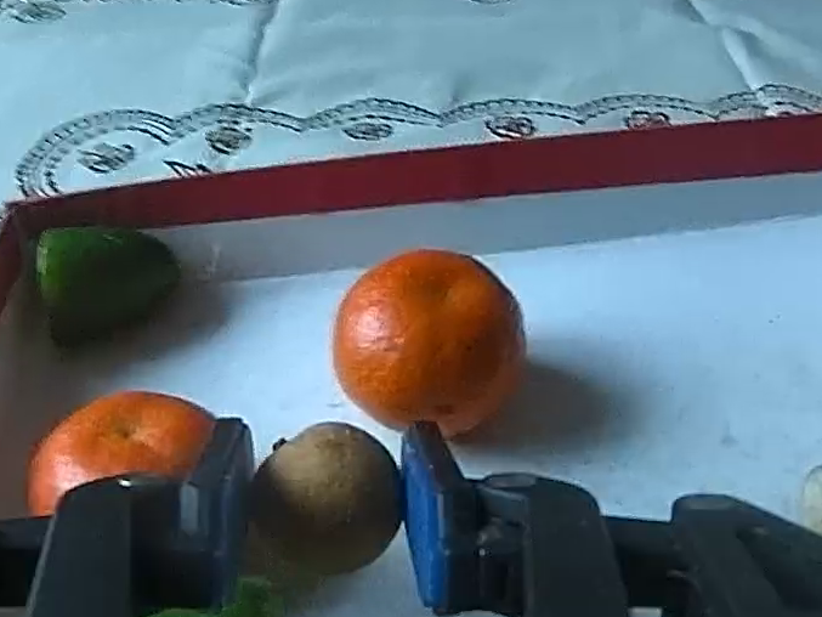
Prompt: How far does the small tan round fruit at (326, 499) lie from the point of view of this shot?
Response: Roughly 12.4 centimeters.

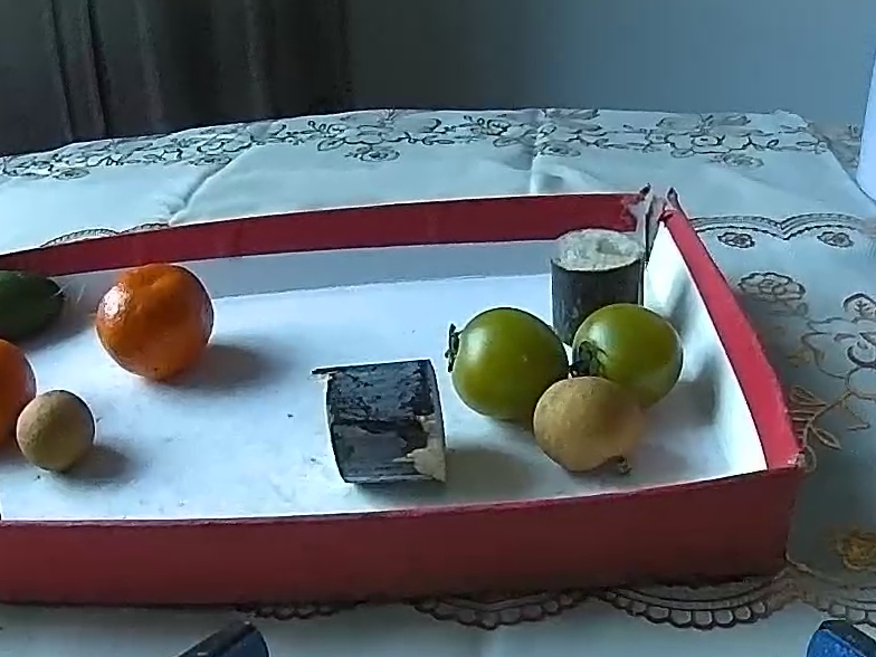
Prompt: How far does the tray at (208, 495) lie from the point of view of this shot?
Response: Roughly 23.5 centimeters.

